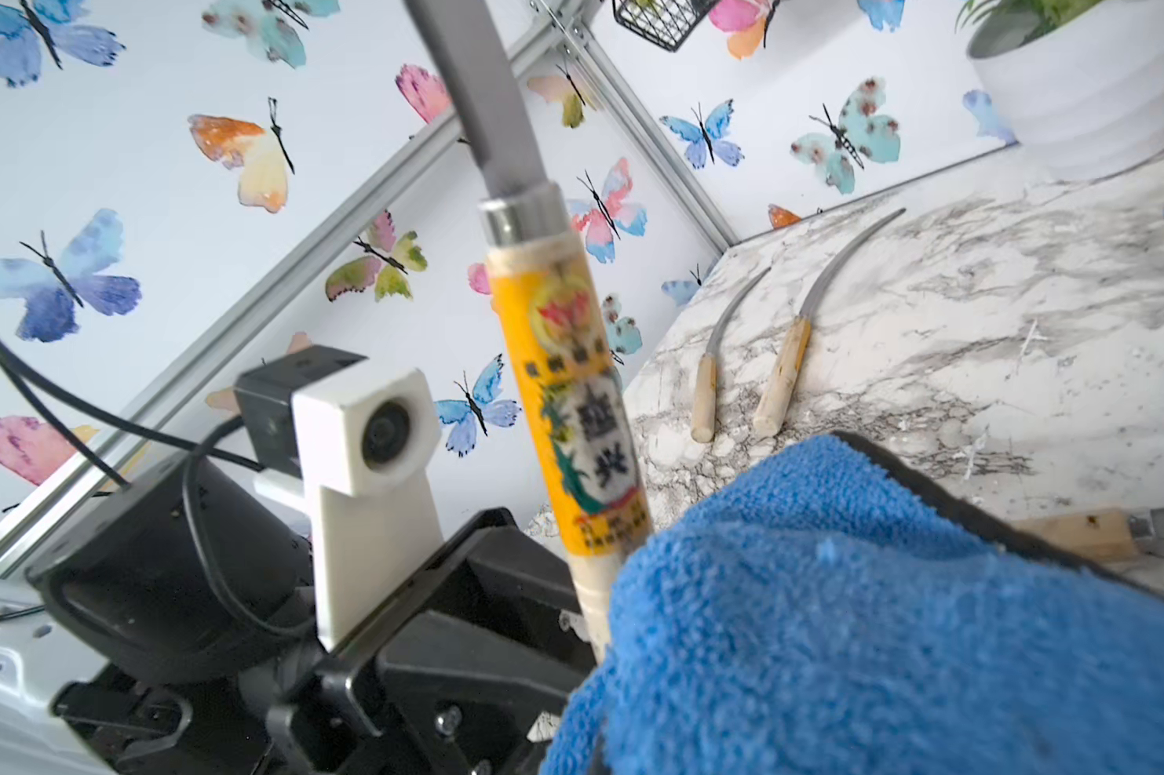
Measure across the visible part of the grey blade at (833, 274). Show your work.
Physical size ≈ 14.0 cm
Opposite edges: (799, 314), (885, 216)
Size in pixels = √((885 - 799)² + (314 - 216)²) = 130 px
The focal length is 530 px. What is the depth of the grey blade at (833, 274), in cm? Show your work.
Depth = focal length × physical size / size in pixels = 530 × 14.0 / 130 = 57.1 cm
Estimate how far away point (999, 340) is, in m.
0.351
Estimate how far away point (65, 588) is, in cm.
15.9
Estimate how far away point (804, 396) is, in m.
0.459
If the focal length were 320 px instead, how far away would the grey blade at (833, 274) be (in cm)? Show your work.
Depth = focal length × physical size / size in pixels = 320 × 14.0 / 130 = 34.5 cm
